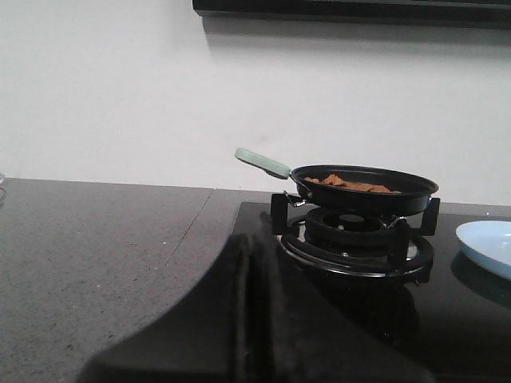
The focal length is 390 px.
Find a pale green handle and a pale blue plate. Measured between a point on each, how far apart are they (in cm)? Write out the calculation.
Pale green handle: pixel (274, 167), depth ≈ 40.7 cm
Pale blue plate: pixel (485, 239), depth ≈ 49.0 cm
Gap in the image plane ≈ 28.0 cm
Depth gap = 49.0 - 40.7 = 8.3 cm
Straight-line distance = sqrt(gap in the image plane^2 + depth gap^2) = sqrt(28.0^2 + 8.3^2) = 29.2 cm
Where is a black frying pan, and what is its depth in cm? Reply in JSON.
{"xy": [409, 203], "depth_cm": 39.5}
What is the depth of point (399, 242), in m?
0.384
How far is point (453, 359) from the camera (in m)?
0.279
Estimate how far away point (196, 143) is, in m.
0.745
